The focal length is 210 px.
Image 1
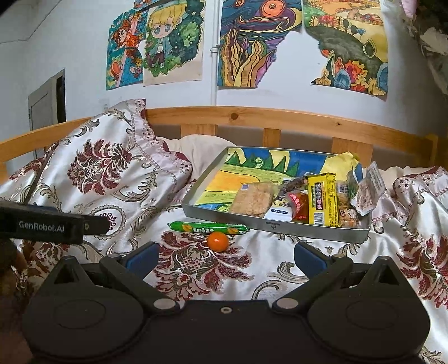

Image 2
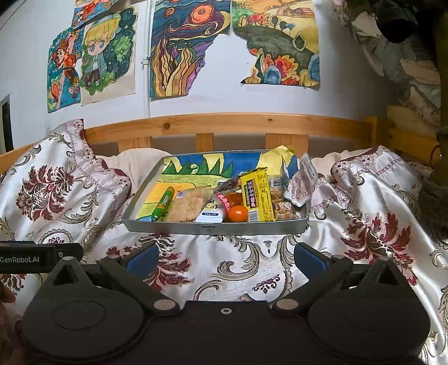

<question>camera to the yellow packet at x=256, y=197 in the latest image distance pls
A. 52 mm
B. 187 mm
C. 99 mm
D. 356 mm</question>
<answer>D</answer>
